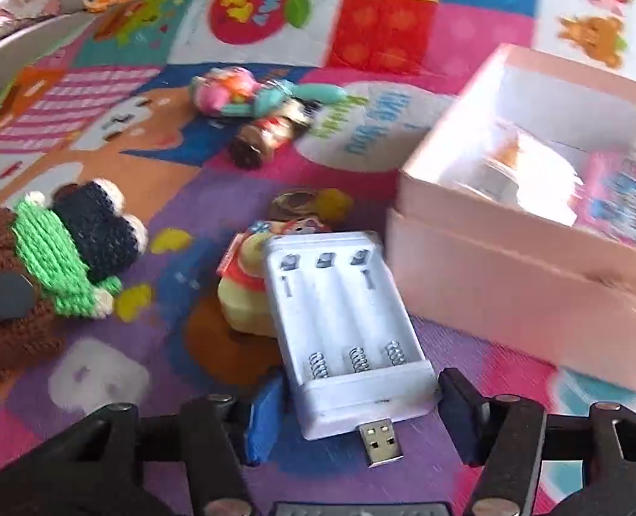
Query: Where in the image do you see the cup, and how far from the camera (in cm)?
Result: I don't see the cup anywhere in the frame.
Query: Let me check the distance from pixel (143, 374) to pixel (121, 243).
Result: Around 6.6 cm, point to point.
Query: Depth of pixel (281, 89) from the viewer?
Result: 31.6 cm or so.
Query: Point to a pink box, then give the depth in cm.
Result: (599, 284), 13.4 cm
